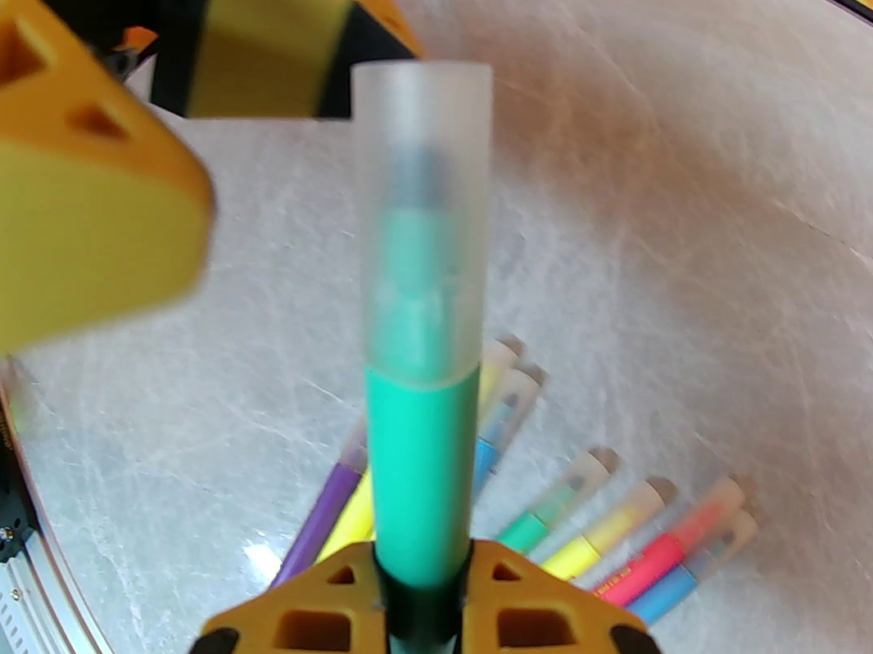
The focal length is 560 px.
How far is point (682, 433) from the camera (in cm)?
21.8
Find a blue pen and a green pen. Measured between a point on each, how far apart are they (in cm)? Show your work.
Blue pen: at (704, 561), depth ≈ 18.8 cm
Green pen: at (421, 116), depth ≈ 5.9 cm
Gap across the image ≈ 18.8 cm
Depth gap = 18.8 - 5.9 = 12.9 cm
Straight-line distance = √(gap across the image² + depth gap²) = √(18.8² + 12.9²) = 22.8 cm
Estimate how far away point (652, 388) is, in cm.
23.2
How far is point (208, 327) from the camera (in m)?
0.321
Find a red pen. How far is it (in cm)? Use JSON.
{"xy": [668, 550], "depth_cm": 18.9}
